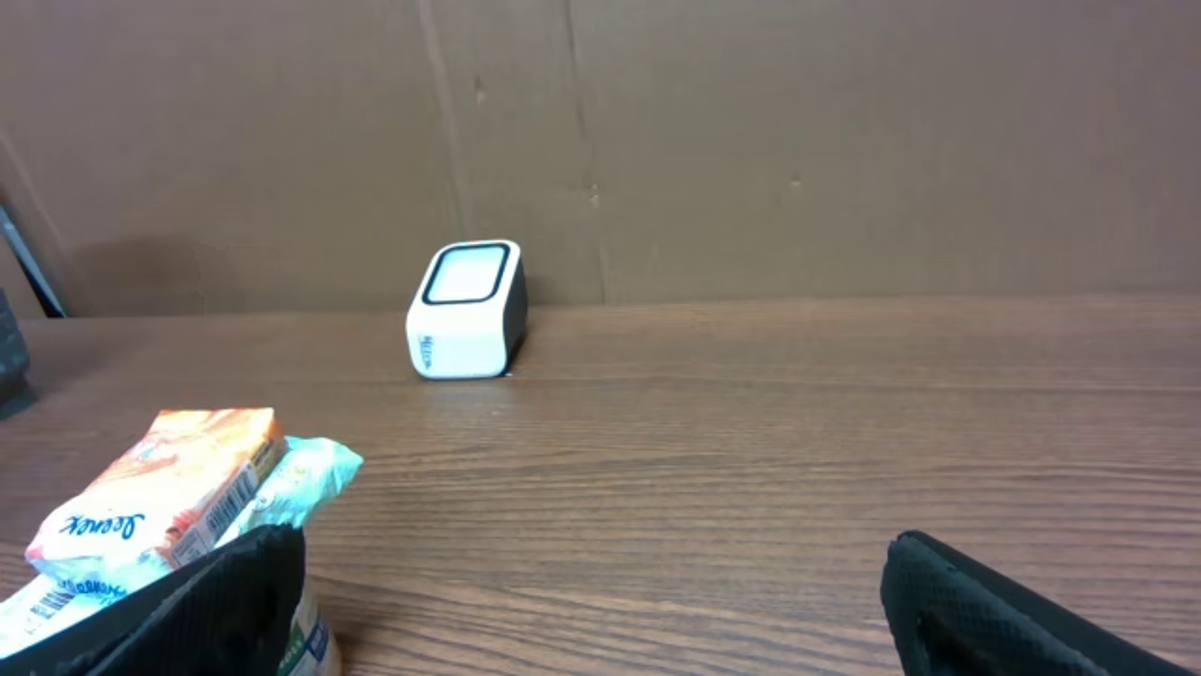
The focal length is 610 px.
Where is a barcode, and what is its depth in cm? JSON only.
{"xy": [222, 513], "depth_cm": 22.4}
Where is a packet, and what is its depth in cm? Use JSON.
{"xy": [143, 522], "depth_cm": 20.7}
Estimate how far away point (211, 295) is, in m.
0.806
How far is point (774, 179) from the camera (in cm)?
56.4
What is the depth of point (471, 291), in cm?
54.0
